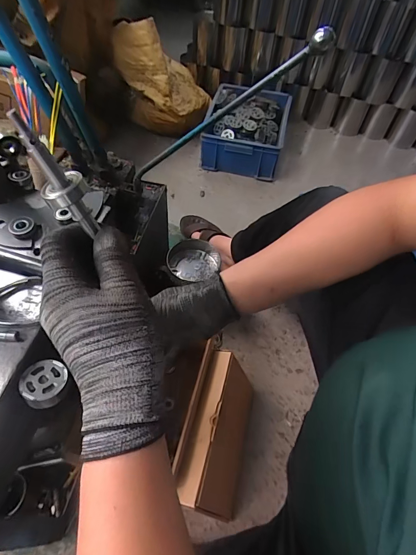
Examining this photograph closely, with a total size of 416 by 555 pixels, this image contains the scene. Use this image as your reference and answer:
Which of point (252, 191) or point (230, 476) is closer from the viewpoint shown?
point (230, 476)

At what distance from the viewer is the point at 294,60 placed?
1.482 feet

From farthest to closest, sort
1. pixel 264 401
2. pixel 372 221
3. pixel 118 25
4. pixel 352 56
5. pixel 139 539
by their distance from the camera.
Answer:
1. pixel 352 56
2. pixel 118 25
3. pixel 264 401
4. pixel 372 221
5. pixel 139 539

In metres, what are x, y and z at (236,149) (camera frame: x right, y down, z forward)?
(0.106, -0.467, 1.263)

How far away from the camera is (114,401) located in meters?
0.21

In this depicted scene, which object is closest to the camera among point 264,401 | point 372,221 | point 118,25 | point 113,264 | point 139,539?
point 139,539

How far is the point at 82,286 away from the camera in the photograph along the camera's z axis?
23.3cm

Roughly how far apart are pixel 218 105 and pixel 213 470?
1.28 m

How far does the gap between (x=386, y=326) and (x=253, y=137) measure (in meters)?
1.05

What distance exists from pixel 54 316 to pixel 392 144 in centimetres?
178.2

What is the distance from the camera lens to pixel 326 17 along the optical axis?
4.382ft

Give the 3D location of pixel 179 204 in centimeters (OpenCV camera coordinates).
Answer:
(-10.1, -25.6, 120.4)

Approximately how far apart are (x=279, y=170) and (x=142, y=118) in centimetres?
62.6

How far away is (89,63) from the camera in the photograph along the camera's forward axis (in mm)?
1247

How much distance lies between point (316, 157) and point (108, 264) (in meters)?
1.57

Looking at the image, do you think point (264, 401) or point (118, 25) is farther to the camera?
point (118, 25)

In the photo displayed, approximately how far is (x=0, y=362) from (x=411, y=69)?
5.602ft

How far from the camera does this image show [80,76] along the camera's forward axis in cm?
105.4

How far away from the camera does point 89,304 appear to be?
22.3cm

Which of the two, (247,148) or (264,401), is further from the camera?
(247,148)

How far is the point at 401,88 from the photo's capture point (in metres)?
1.44

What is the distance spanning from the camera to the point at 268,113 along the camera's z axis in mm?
1422

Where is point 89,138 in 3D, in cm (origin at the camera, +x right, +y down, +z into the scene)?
(-22.1, -25.9, 64.4)
